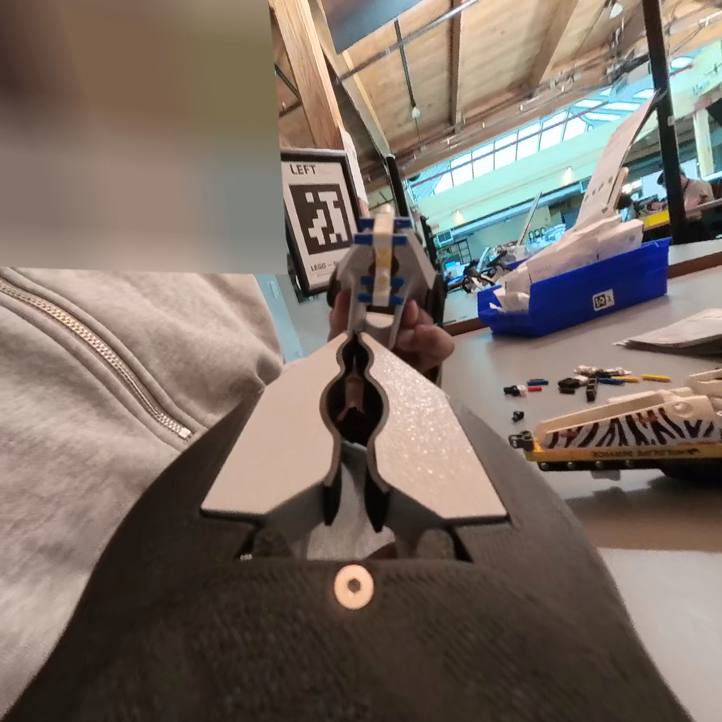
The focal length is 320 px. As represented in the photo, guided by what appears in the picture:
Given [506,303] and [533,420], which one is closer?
[533,420]

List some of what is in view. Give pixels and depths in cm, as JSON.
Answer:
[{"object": "zebra-striped lego vehicle", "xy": [638, 436], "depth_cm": 19.4}, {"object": "grey table", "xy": [492, 377], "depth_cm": 49.2}, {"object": "blue plastic bin", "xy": [596, 298], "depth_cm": 61.4}]

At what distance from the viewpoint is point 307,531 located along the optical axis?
7.3cm

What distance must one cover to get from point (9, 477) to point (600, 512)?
0.972 ft

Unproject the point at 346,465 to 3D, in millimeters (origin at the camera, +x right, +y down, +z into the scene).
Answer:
(-14, 95, 295)

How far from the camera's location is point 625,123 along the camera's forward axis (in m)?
1.200

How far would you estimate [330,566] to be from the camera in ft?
0.171

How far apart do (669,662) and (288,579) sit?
169 mm

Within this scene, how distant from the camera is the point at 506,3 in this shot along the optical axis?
3.485 metres

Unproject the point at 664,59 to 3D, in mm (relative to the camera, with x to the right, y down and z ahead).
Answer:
(1164, -1158, 1272)

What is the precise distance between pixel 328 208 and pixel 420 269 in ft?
2.253

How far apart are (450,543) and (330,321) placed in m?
0.200

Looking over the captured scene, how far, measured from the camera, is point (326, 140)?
2015mm

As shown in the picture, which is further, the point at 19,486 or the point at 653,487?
the point at 653,487

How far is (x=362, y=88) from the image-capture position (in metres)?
3.851

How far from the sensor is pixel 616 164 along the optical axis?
1.140m

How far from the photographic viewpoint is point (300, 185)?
29.36 inches

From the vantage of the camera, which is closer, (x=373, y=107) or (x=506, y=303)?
(x=506, y=303)
